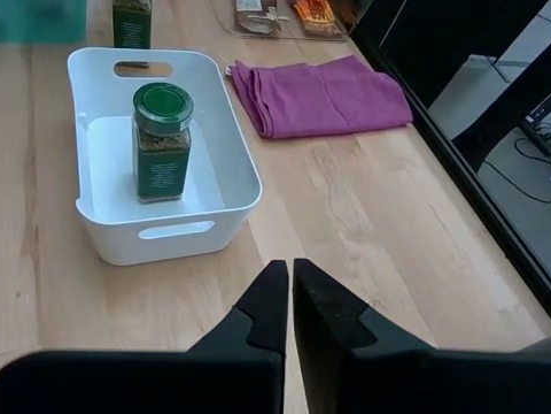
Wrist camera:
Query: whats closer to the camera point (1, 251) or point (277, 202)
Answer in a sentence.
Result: It's point (1, 251).
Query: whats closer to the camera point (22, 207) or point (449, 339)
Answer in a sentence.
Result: It's point (22, 207).
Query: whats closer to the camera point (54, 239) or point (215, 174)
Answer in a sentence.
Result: It's point (54, 239).
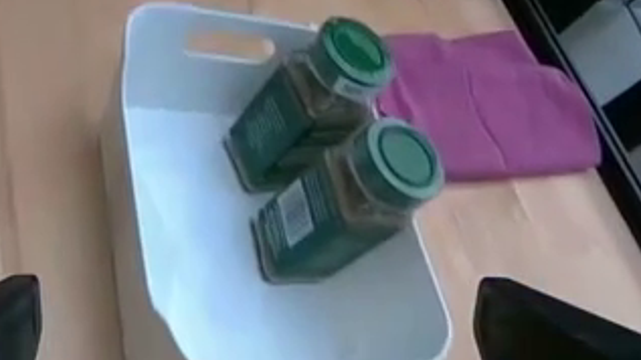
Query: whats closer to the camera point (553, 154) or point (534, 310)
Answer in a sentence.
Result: It's point (534, 310).
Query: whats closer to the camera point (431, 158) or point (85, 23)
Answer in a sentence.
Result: It's point (431, 158).
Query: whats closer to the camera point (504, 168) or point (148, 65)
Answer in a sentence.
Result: It's point (148, 65).
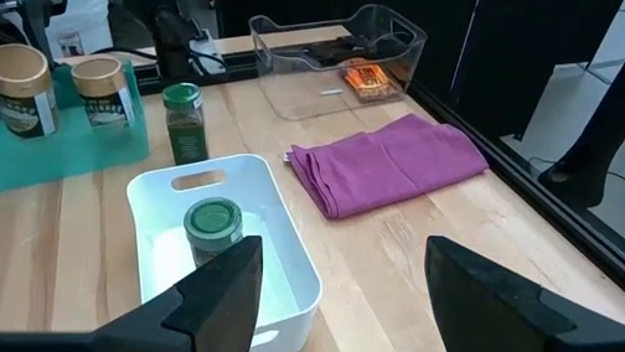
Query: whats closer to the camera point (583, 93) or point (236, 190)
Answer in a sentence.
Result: It's point (236, 190).
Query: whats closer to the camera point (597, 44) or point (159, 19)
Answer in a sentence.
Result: It's point (159, 19).
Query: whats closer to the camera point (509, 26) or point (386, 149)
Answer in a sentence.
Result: It's point (386, 149).
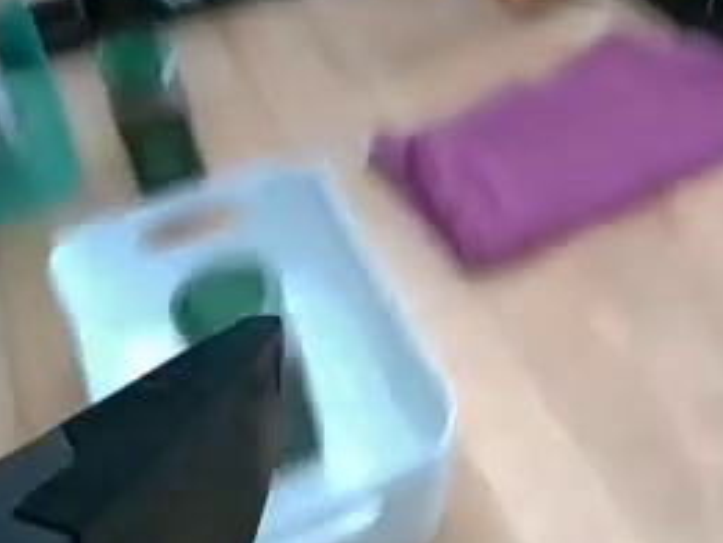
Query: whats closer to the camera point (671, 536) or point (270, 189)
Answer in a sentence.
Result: It's point (671, 536).
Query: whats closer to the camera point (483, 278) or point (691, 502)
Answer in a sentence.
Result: It's point (691, 502).
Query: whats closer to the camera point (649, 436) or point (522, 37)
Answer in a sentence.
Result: It's point (649, 436).
